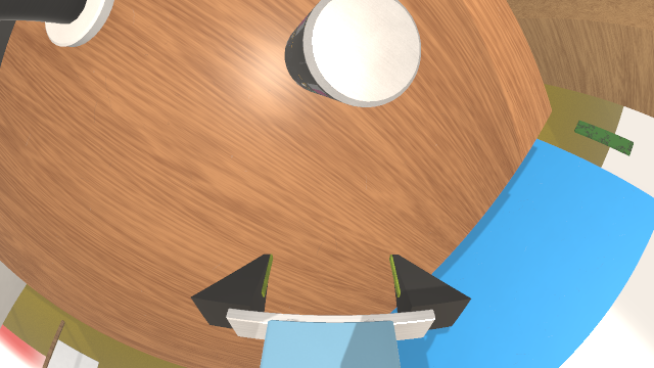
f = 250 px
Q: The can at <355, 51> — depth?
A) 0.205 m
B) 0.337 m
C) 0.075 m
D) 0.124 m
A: D
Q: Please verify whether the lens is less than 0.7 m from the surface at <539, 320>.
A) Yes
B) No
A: A
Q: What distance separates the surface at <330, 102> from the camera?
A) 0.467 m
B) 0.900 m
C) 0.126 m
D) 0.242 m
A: D
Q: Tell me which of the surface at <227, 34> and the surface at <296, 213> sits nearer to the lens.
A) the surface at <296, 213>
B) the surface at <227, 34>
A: B
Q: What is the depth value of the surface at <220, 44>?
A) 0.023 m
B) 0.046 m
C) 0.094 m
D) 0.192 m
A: D
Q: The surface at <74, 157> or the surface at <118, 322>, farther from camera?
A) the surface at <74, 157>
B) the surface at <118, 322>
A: B
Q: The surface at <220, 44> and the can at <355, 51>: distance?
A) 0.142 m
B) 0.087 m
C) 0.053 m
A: A
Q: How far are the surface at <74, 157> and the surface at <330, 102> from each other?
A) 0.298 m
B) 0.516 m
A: A
